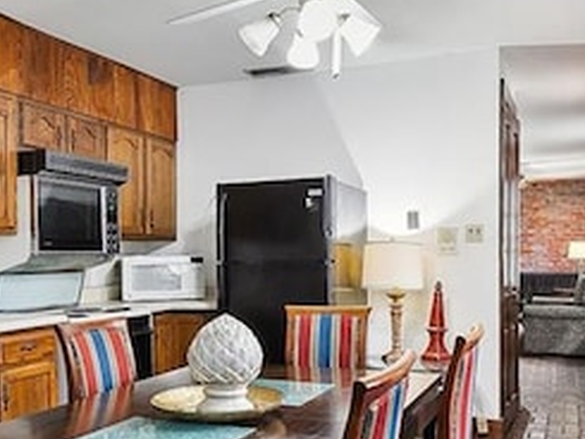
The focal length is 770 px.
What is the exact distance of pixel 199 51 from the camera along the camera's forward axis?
4794mm

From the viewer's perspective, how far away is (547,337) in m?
8.89

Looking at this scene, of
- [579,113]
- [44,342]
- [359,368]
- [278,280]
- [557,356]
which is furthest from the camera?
[557,356]

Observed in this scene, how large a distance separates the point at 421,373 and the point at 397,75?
2765 mm

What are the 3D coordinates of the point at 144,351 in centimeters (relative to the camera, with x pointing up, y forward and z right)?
(-85, 486, -96)

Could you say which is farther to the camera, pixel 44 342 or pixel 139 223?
pixel 139 223

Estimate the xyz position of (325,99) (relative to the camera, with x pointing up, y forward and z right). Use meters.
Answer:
(0.83, 5.36, 0.22)

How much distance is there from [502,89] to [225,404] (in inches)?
141

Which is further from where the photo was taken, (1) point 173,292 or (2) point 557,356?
(2) point 557,356

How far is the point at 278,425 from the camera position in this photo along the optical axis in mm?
2106

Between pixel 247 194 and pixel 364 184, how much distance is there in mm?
862

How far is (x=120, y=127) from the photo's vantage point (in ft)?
16.8

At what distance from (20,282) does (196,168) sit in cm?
178

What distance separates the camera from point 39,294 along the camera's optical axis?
179 inches

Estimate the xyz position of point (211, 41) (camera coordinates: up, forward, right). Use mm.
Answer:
(1054, 4575, -491)

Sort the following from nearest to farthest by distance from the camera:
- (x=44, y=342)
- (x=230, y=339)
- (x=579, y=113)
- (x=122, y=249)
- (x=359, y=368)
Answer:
(x=230, y=339)
(x=359, y=368)
(x=44, y=342)
(x=122, y=249)
(x=579, y=113)

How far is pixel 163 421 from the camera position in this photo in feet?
7.12

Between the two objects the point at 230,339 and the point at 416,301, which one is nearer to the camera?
the point at 230,339

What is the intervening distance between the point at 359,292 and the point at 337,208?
2.62ft

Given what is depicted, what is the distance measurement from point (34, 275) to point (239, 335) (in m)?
2.66

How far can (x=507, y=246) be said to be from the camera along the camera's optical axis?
5432 millimetres

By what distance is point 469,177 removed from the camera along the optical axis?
4.94m

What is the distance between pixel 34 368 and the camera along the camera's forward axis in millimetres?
3845
